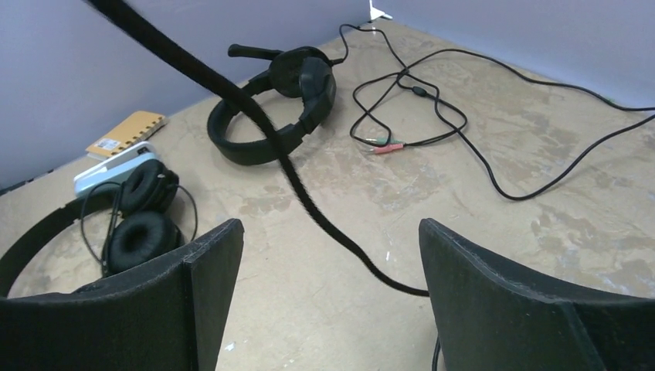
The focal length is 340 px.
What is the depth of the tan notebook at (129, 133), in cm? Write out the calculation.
Actual size ~ 10.8 cm
Edge pixels: (97, 158), (156, 114)
Size in the image = sqrt((156 - 97)**2 + (158 - 114)**2) = 74 px
Distance from the camera = focal length * actual size / size in the image = 340 * 10.8 / 74 = 49.6 cm
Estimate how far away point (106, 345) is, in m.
0.06
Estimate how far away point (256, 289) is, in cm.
30.1
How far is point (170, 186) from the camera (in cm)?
35.4
